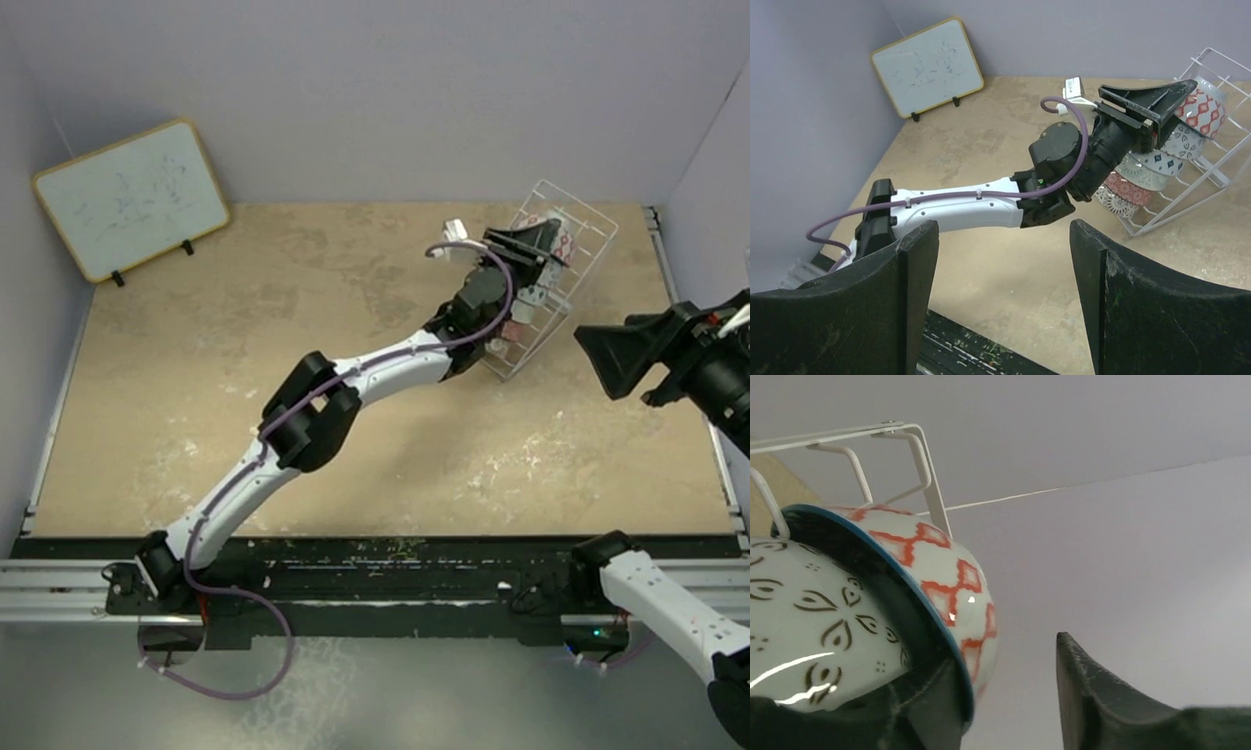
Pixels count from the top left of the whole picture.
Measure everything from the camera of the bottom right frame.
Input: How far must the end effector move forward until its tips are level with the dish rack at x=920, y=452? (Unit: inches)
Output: approx. 3.8 in
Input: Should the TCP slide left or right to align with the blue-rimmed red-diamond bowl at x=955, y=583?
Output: left
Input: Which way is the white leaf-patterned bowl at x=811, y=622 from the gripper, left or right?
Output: left
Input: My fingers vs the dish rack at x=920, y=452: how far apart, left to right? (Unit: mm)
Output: 53 mm to the left
